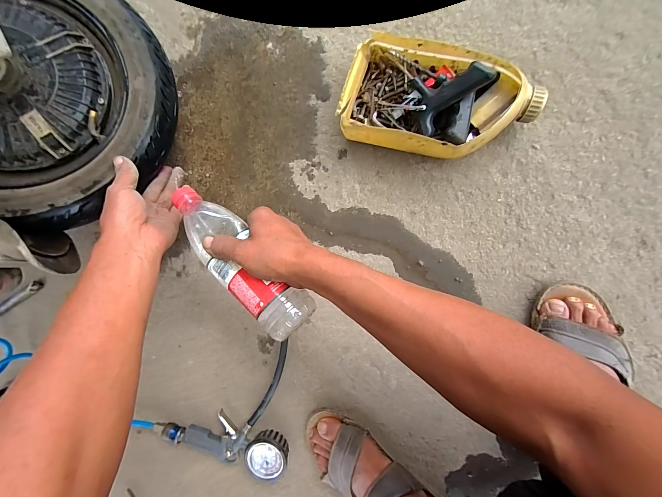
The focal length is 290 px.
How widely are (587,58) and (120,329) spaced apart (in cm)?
63.2

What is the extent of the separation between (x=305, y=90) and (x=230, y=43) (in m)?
0.147

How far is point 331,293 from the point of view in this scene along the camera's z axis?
27.2 cm

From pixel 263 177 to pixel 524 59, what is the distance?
41.4 centimetres

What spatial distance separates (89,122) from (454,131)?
0.459 meters

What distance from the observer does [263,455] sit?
479 millimetres

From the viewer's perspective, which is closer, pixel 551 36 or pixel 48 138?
pixel 48 138

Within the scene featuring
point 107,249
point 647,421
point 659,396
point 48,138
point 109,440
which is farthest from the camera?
point 659,396

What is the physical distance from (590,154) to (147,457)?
889 millimetres

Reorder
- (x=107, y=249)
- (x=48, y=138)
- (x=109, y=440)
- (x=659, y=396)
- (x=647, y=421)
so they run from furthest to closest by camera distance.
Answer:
(x=659, y=396)
(x=48, y=138)
(x=107, y=249)
(x=109, y=440)
(x=647, y=421)

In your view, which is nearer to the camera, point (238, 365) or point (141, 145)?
point (141, 145)

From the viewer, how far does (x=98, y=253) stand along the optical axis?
0.923ft

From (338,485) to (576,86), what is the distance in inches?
26.49

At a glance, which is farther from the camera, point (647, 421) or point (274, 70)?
point (274, 70)

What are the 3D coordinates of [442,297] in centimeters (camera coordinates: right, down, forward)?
(9.8, 4.3, 25.3)

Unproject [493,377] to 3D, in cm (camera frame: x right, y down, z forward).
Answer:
(11.9, 9.4, 21.0)

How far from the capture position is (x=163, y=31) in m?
0.476

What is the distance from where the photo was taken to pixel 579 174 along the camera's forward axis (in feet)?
1.293

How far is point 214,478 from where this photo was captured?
52.8 centimetres

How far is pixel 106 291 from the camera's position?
0.860 ft

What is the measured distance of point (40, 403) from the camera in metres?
0.197

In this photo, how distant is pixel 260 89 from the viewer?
0.461m

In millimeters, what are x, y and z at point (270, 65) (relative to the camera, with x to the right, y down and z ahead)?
(-97, -291, 457)
